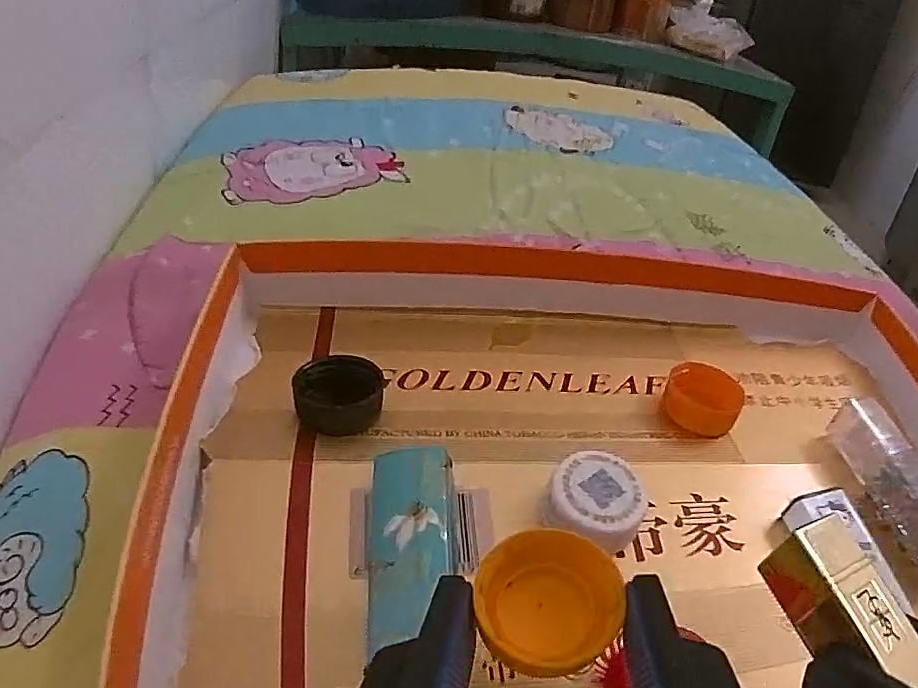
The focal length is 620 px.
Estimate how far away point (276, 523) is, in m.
0.159
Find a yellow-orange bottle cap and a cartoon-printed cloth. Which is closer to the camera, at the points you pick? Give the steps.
Yellow-orange bottle cap: pixel (550, 602), depth ≈ 12.2 cm
Cartoon-printed cloth: pixel (480, 177), depth ≈ 35.5 cm
Depths: 12.2 < 35.5
Closer to the camera: yellow-orange bottle cap
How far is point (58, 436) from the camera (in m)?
0.167
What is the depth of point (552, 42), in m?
0.759
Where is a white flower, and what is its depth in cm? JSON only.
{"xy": [412, 527], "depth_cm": 15.5}
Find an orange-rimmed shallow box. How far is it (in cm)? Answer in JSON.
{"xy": [560, 264], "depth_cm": 24.1}
